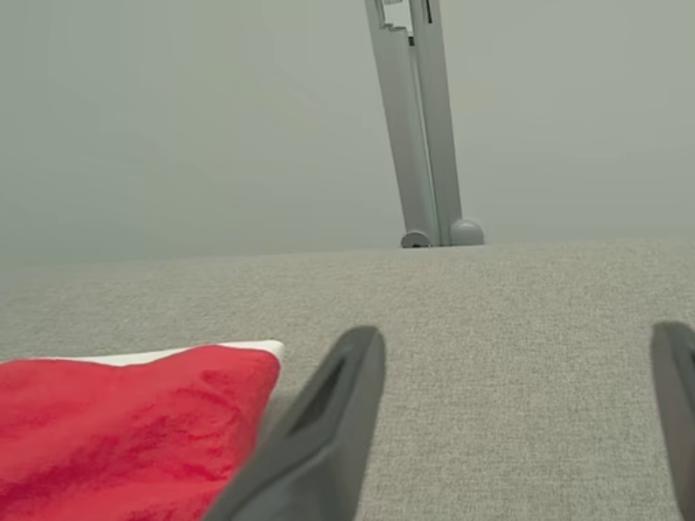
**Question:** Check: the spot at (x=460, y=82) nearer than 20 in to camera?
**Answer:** no

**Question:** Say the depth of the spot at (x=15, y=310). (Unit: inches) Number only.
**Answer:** 20.0

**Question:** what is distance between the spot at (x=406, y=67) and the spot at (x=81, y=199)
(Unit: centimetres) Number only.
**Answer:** 43.7

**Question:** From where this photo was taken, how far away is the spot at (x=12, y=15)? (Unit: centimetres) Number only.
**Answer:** 80.3

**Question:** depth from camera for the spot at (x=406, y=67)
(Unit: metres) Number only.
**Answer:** 0.723

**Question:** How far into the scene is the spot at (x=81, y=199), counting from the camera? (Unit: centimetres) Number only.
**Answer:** 89.8

